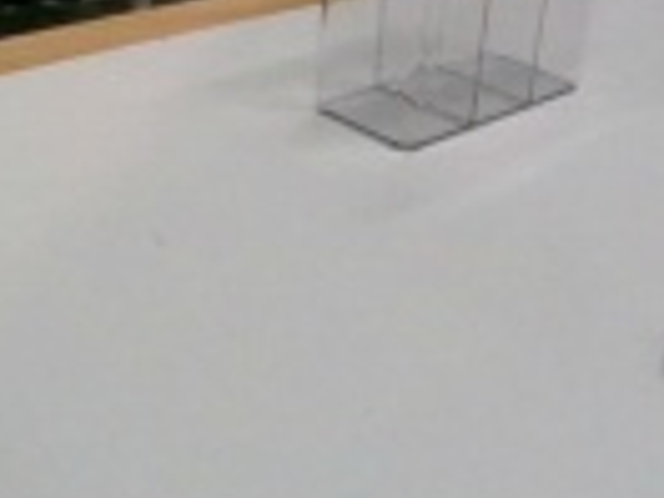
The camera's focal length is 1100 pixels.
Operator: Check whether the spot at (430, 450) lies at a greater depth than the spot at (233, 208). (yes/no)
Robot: no
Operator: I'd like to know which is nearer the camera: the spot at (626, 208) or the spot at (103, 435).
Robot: Should be the spot at (103, 435).
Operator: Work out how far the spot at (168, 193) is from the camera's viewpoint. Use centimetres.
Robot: Approximately 41.7 cm.
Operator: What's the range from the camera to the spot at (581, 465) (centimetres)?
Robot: It's about 30.2 cm away.
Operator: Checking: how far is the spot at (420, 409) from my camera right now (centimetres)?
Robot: It's roughly 31.7 cm from the lens.
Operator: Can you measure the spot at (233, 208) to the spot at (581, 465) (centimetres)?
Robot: Around 16.5 cm, point to point.
